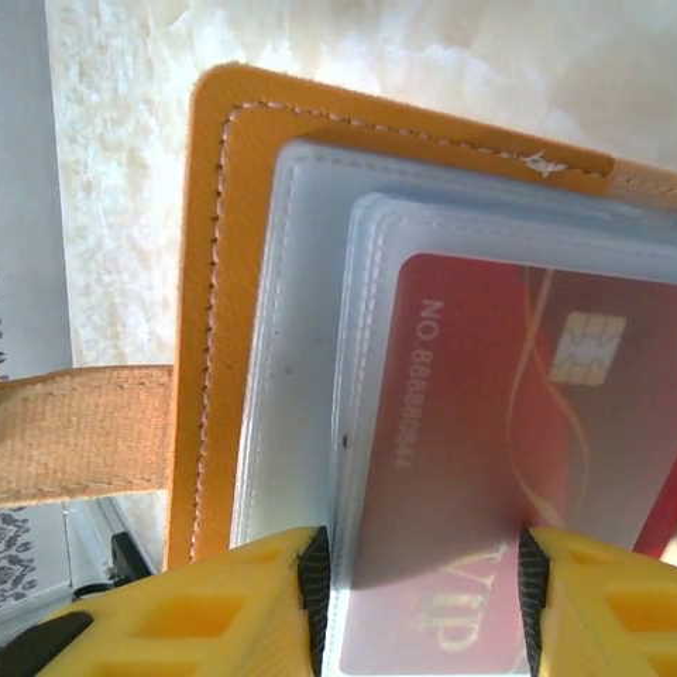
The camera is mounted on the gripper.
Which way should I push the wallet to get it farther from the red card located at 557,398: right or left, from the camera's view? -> left
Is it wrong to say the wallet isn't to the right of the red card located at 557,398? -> no
